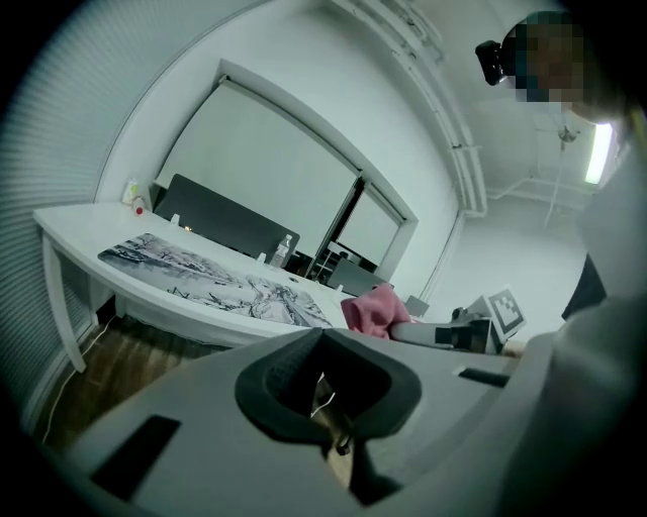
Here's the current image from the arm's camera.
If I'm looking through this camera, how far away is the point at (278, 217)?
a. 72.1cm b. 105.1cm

b

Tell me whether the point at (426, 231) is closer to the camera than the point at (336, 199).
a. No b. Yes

a

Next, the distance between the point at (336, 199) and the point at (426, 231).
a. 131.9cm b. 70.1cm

a

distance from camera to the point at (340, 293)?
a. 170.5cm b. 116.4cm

b

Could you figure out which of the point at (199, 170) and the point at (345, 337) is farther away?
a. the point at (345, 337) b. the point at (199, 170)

b

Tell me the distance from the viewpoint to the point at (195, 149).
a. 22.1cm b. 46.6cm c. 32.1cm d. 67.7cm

d

